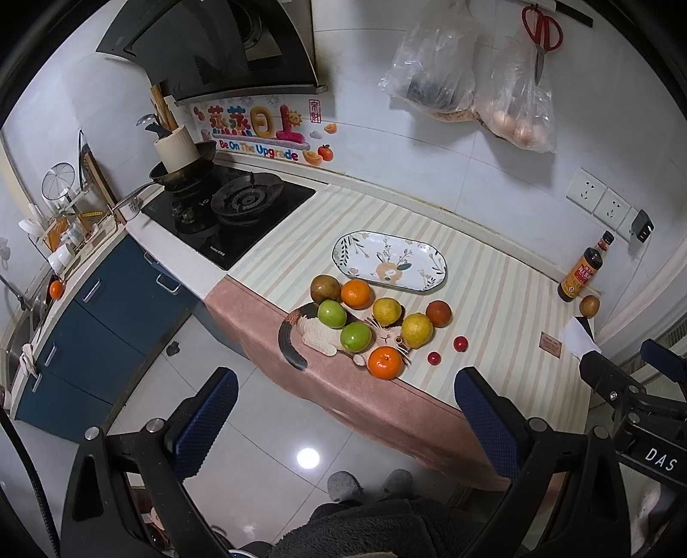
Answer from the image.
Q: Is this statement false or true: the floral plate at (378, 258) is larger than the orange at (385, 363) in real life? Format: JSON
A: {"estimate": "true"}
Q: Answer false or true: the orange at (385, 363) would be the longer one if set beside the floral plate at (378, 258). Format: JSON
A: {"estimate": "false"}
